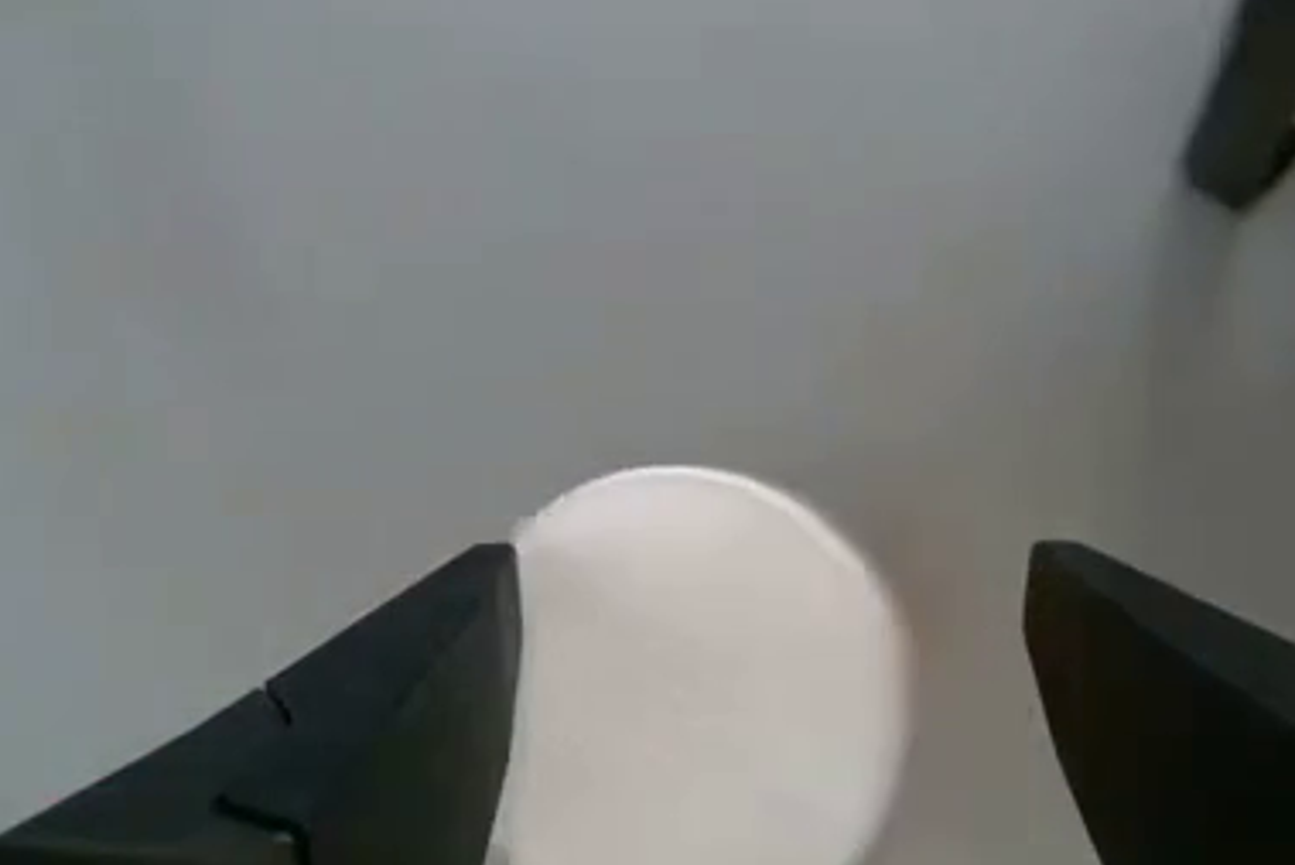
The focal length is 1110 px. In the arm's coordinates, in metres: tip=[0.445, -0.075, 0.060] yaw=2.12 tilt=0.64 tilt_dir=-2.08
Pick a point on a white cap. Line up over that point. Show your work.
White cap: at (702, 702)
Spot straight below the gripper: (802, 604)
Error right in the image ≈ -0.010 m
Error up in the image ≈ -0.009 m
Image right, in the arm's axes = (cos(yaw), sin(yaw)) = (cos(2.12), sin(2.12)) = (-0.522, 0.853)
Image up, in the arm's axes = (-sin(yaw), cos(yaw)) = (-0.853, -0.522)
Move = error right × image right + error up × image up = -0.010 × (-0.522, 0.853) + (-0.009) × (-0.853, -0.522) = (0.013, -0.004) m
Target = tip + move = (0.445, -0.075) + (0.013, -0.004) = (0.458, -0.079) m
Distance to move = √(0.013² + (-0.004)²) = 0.014 m
Already lined up (within 0.02 m)? 0.014 < 0.02, so yes
